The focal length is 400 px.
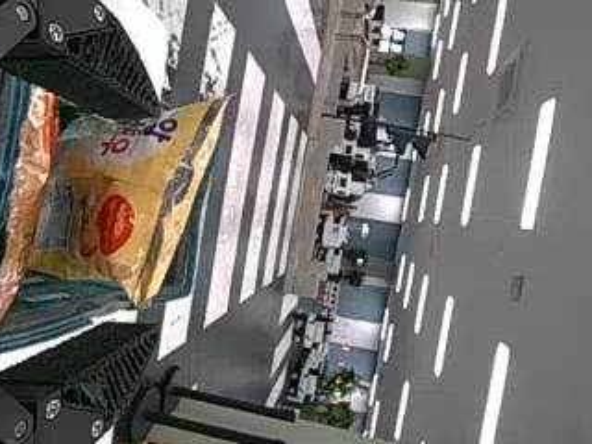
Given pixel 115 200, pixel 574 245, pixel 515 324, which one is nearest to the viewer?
pixel 115 200

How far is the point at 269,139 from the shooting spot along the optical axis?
13.831 ft

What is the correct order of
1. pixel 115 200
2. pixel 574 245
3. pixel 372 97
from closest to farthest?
pixel 115 200 → pixel 574 245 → pixel 372 97

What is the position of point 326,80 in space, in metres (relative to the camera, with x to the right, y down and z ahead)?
(0.498, -2.311, 6.513)

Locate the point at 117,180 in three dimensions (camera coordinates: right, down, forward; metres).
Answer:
(-0.138, -0.032, 0.312)

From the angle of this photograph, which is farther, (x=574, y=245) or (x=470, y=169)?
(x=470, y=169)

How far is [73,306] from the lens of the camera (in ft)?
1.02

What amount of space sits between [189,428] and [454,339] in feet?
14.69

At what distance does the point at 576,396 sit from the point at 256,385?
4276 mm

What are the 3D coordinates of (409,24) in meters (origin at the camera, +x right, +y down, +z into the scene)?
(3.980, -6.910, 13.862)

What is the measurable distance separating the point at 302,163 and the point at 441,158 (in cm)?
436.2

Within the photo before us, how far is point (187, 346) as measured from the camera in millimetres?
2997

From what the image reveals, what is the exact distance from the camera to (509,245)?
4309 mm

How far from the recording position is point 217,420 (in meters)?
2.99

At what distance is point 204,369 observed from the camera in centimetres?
346.7

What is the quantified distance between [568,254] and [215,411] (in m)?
2.98

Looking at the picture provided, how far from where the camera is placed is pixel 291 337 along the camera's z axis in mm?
8907

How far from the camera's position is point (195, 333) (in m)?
3.09

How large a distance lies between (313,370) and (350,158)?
5433 mm

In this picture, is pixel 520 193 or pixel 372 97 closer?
pixel 520 193

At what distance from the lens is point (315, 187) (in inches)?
297.14

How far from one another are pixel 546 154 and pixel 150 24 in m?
4.11

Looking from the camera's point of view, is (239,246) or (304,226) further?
(304,226)
